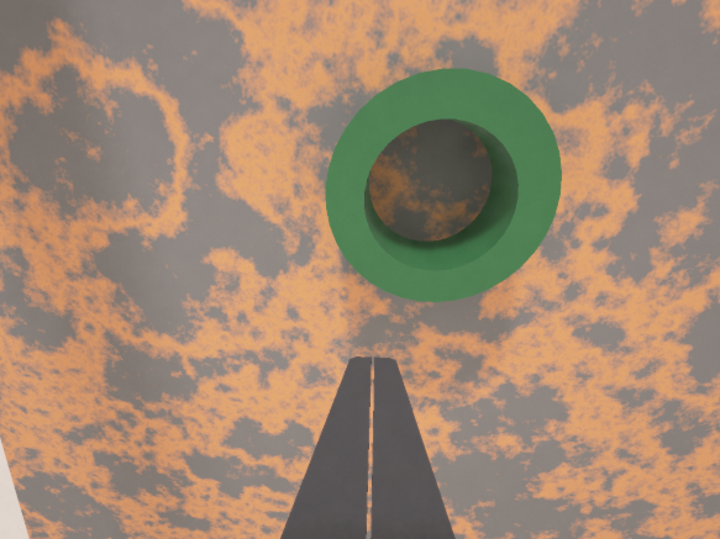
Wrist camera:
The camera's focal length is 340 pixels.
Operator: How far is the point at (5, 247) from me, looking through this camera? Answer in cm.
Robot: 26.0
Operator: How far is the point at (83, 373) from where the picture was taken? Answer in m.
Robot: 0.308
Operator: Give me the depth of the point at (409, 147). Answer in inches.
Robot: 8.2
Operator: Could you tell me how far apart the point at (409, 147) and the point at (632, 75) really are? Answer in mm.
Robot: 122
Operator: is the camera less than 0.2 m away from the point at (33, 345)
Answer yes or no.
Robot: No
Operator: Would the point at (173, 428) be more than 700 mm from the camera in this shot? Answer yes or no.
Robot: No
